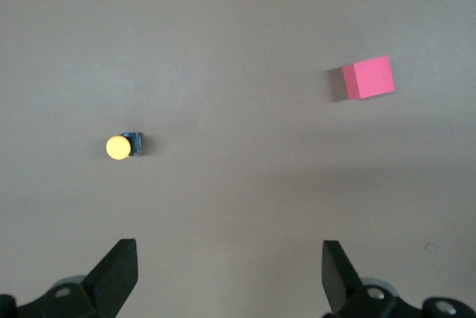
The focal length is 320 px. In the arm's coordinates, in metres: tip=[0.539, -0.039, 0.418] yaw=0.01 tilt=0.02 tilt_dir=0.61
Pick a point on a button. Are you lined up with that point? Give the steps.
Button: at (121, 147)
Spot straight below the gripper: (240, 154)
Gap right in the image ≈ -0.189 m
Gap up in the image ≈ 0.025 m
Image right, in the arm's axes = (cos(yaw), sin(yaw)) = (cos(0.01), sin(0.01)) = (1.000, 0.010)
Image up, in the arm's axes = (-sin(yaw), cos(yaw)) = (-0.010, 1.000)
Move = gap right × image right + gap up × image up = -0.189 × (1.000, 0.010) + 0.025 × (-0.010, 1.000) = (-0.189, 0.023) m
Target = tip + move = (0.539, -0.039) + (-0.189, 0.023) = (0.350, -0.016) m
Length of the move = √((-0.189)² + 0.023²) = 0.190 m
Lined up (within 0.02 m)? 0.190 ≥ 0.02, so no
